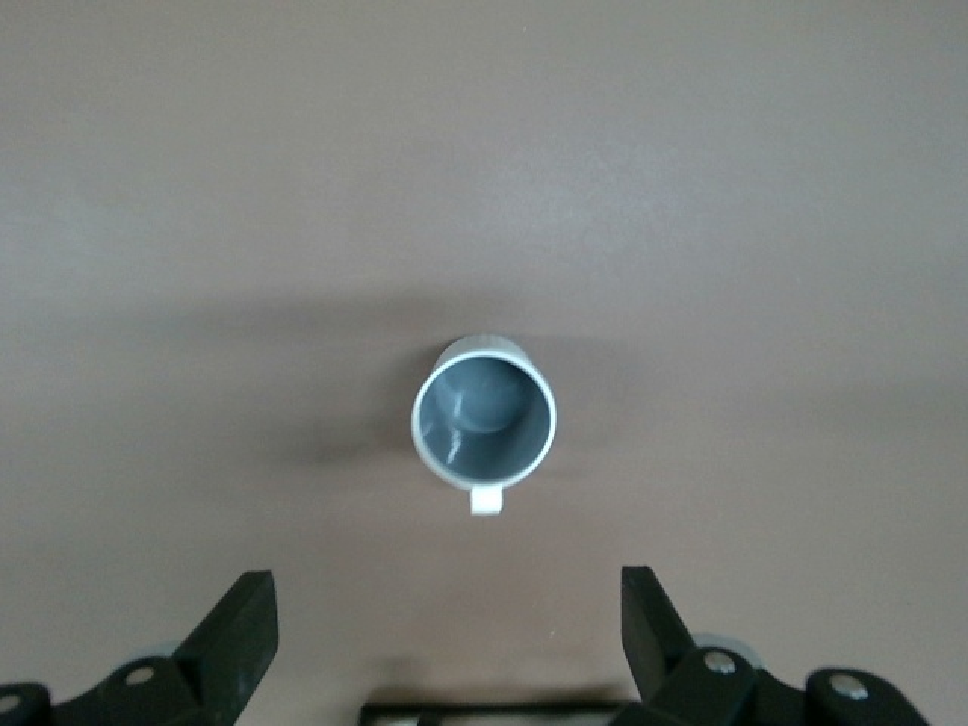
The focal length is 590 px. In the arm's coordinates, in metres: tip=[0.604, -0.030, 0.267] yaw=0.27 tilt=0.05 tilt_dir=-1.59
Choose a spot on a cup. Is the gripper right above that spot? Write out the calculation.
Cup: pixel (486, 416)
Where the gripper would land: (474, 387)
Gap right in the picture ≈ 0.008 m
Gap up in the picture ≈ -0.023 m
Picture right, in the arm's axes = (cos(yaw), sin(yaw)) = (cos(0.27), sin(0.27)) = (0.964, 0.267)
Picture up, in the arm's axes = (-sin(yaw), cos(yaw)) = (-0.267, 0.964)
Move = gap right × picture right + gap up × picture up = 0.008 × (0.964, 0.267) + (-0.023) × (-0.267, 0.964) = (0.014, -0.020) m
Goal = tip + move = (0.604, -0.030) + (0.014, -0.020) = (0.618, -0.050) m
Length of the move = √(0.014² + (-0.020)²) = 0.024 m
Lined up (within 0.02 m)? 0.024 ≥ 0.02, so no
